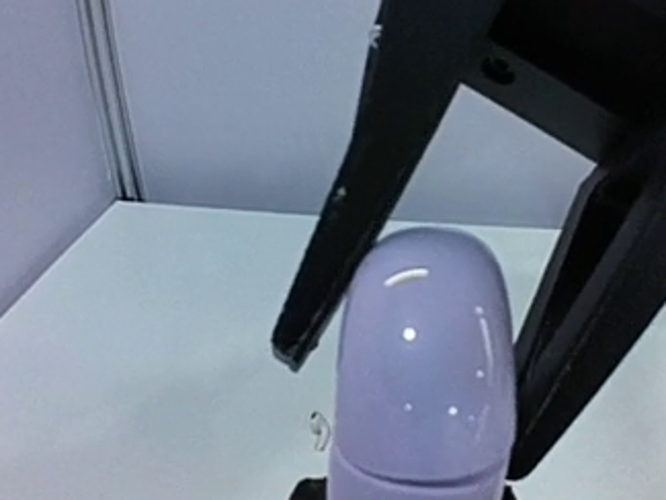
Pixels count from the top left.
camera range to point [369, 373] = 7.3 cm
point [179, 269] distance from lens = 76.4 cm
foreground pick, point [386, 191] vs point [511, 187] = point [386, 191]
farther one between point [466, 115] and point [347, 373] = point [466, 115]
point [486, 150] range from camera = 79.7 cm
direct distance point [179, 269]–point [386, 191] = 69.1 cm
